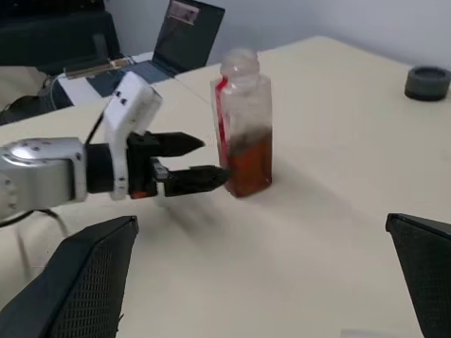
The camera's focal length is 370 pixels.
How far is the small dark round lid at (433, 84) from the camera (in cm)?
54.1
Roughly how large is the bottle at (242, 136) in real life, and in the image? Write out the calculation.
Actual size ~ 15.6 cm
Edges: (242, 49), (242, 197)
Size in the image = 197 - 49 = 148 px
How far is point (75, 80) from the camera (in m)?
1.01
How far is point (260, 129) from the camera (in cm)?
38.1
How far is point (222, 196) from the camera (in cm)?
42.4
